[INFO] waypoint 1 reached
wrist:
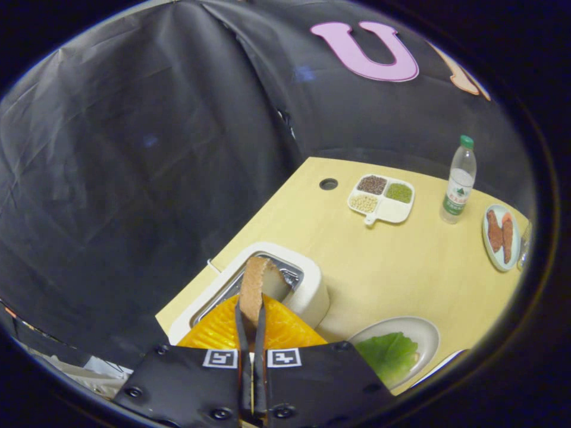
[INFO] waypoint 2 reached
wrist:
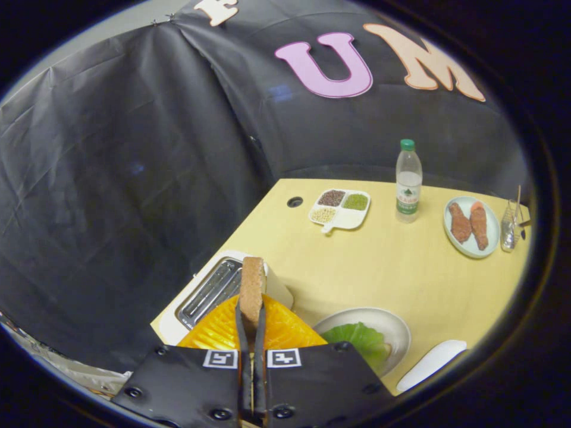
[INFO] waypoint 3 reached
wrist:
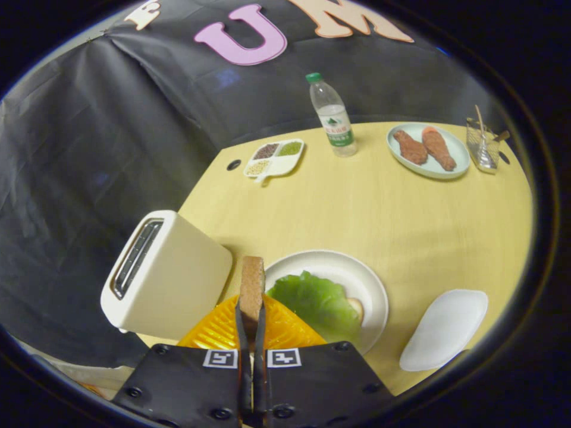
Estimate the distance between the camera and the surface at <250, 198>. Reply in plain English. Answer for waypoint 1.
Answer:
The distance from the camera to the surface at <250, 198> comes out to 766 millimetres.
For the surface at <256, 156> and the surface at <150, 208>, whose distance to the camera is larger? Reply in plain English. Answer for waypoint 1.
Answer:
When the surface at <256, 156> and the surface at <150, 208> are compared by camera distance, the farther is the surface at <256, 156>.
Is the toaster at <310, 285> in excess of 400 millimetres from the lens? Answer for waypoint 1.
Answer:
No
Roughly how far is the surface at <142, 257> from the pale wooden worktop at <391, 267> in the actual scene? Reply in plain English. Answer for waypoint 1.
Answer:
Measured point to point, the surface at <142, 257> and the pale wooden worktop at <391, 267> are 711 millimetres apart.
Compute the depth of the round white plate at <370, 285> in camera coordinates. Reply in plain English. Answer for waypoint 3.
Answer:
From the lens, the round white plate at <370, 285> is about 225 millimetres away.
